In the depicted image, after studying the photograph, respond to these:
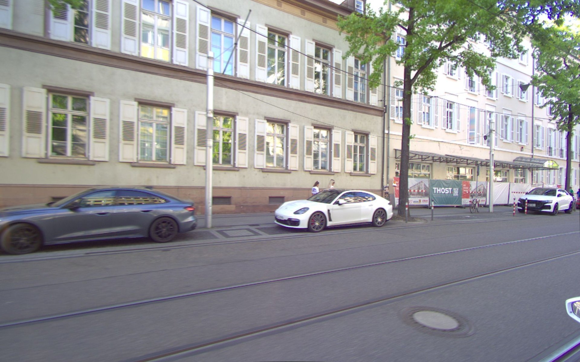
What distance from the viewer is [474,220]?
13.5 m

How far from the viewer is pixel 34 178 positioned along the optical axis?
34.4 ft

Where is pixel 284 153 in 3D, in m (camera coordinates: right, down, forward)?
(-0.41, -1.54, 15.71)

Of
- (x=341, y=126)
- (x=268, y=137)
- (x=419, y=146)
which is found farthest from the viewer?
(x=419, y=146)

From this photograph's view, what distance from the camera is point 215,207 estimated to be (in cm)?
1362

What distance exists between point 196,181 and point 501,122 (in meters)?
28.1

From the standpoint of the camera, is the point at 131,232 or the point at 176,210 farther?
the point at 176,210

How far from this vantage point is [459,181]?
22.4 metres

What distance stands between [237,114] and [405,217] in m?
9.09

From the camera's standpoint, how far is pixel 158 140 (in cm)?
1320

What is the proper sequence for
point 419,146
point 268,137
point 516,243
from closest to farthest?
1. point 516,243
2. point 268,137
3. point 419,146

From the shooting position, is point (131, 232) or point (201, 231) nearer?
point (131, 232)

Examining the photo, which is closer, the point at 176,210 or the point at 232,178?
the point at 176,210

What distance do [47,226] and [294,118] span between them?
11.6 m

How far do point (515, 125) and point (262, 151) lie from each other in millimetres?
26717

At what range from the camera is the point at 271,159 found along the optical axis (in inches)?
615

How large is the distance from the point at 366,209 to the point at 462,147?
16989 millimetres

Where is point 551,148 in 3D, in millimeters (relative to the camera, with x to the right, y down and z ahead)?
(28227, -3635, 32377)

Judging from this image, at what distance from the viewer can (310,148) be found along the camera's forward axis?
53.6 feet

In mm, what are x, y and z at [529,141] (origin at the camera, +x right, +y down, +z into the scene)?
(23733, -3994, 29723)

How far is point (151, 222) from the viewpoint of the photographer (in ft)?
25.8

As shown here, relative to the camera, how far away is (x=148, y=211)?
7.79 meters

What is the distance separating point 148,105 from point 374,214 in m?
10.4
